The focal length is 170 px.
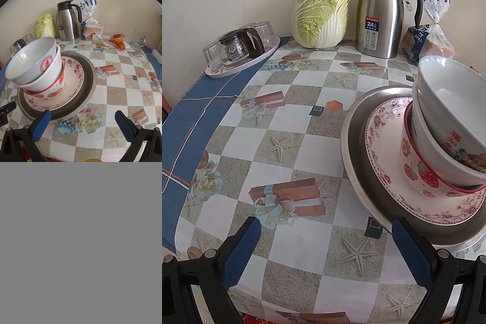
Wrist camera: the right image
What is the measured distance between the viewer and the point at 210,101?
32.7 centimetres

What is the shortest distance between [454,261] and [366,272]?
0.129m

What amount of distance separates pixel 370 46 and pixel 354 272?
490 millimetres

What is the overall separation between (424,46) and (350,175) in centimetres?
41.0

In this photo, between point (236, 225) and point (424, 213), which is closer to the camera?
point (424, 213)

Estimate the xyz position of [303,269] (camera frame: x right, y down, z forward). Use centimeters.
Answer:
(-2.3, 12.1, 16.1)

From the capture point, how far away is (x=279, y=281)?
0.153 m

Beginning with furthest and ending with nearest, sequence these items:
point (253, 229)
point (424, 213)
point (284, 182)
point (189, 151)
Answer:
point (189, 151) > point (284, 182) > point (424, 213) > point (253, 229)

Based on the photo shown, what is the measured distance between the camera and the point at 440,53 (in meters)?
0.285

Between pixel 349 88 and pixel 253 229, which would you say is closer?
pixel 253 229

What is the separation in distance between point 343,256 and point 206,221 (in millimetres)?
199

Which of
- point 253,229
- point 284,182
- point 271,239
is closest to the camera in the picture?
point 253,229

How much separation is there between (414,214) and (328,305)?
13.8 cm

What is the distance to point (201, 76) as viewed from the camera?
42.1 cm

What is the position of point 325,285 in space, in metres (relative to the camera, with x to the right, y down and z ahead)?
(0.002, 0.137, 0.151)

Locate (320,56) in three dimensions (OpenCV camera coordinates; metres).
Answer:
(-0.011, -0.282, 0.381)

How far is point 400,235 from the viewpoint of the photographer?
3.65 inches

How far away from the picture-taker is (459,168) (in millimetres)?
82

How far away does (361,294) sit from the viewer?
0.142 m

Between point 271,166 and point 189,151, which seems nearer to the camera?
point 271,166

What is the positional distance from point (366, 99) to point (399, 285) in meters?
0.236

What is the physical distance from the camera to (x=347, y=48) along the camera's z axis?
40.7 cm

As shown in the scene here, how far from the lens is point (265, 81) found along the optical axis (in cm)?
33.3
